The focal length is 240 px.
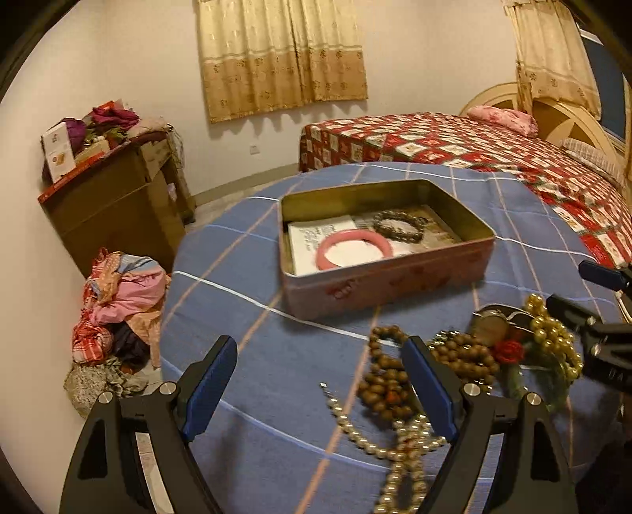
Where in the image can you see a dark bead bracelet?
(398,226)

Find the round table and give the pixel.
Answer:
(245, 316)

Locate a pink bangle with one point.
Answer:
[354,248]

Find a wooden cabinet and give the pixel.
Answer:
(115, 206)

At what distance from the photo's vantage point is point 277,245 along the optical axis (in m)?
0.28

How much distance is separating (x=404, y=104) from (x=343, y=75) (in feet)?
2.86

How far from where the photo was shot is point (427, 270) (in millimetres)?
187

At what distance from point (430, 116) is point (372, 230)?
5.613ft

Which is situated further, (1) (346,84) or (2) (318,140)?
(1) (346,84)

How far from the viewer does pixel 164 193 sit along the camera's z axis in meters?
1.05

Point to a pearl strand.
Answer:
(397, 455)

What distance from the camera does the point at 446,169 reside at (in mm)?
420

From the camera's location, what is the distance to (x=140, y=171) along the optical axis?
75.6cm

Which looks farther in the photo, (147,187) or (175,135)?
(175,135)

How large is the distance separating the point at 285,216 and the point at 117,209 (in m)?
1.00

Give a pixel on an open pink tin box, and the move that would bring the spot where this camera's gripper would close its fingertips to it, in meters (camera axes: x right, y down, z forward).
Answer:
(389, 273), offset (0.055, -0.034, 0.052)

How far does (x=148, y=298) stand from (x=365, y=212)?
0.97m

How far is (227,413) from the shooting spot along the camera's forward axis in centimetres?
13.2

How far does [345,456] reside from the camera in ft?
0.36

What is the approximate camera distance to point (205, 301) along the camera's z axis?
0.22m

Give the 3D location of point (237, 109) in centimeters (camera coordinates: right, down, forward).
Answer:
(-68.9, -137.8, 163.9)

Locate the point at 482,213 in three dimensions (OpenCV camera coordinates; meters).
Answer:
(0.250, -0.090, 0.301)

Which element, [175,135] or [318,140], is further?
[175,135]
